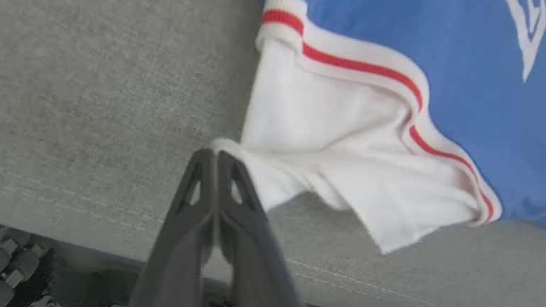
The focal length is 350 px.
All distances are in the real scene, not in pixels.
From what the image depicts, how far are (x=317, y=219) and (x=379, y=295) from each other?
0.08 m

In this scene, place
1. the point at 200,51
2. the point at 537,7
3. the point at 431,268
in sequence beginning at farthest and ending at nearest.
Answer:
the point at 431,268 → the point at 537,7 → the point at 200,51

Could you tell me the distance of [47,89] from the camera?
10.7cm

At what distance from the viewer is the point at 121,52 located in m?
0.12

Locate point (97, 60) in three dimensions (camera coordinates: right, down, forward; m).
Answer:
(-0.062, -0.033, 0.112)

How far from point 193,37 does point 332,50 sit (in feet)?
0.19

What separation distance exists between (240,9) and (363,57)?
5.7 centimetres

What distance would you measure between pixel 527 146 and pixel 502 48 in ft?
0.22

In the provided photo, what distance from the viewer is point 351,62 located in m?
0.15

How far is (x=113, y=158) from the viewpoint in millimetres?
127

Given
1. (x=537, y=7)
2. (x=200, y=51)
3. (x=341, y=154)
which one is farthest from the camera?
(x=537, y=7)

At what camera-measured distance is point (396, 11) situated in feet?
0.52

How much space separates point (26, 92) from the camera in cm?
10.4

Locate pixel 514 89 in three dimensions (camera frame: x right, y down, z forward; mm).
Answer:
(132, -36, 216)

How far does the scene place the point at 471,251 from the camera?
25.7 cm

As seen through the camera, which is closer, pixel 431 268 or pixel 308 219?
pixel 308 219

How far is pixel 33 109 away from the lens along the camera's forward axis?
10.7 centimetres

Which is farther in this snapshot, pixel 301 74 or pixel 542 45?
pixel 542 45

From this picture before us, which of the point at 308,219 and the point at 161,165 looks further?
the point at 308,219

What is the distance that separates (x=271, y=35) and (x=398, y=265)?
0.548ft

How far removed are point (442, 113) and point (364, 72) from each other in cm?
6.2

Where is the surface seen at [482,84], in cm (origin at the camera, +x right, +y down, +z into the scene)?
(10.9, -3.7, 20.3)

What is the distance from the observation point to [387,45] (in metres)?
0.16
